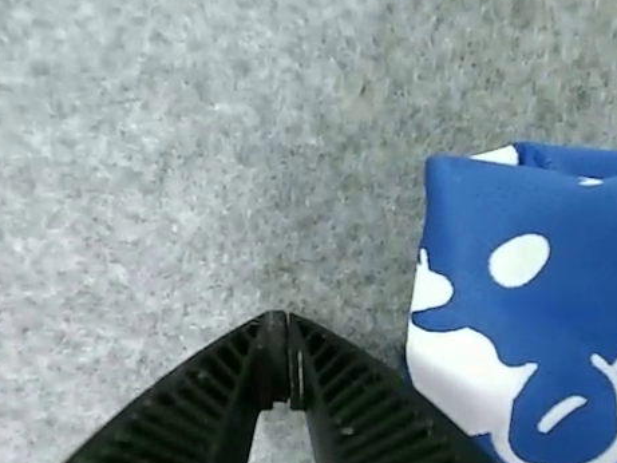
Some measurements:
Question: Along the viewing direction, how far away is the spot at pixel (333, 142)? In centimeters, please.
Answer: 12.5

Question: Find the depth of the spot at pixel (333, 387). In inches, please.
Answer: 4.1

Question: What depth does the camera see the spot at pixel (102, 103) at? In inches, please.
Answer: 4.9

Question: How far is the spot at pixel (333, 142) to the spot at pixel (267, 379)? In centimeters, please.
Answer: 4.9

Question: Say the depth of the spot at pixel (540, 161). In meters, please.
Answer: 0.122

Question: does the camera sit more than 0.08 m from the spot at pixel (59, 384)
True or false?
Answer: True.

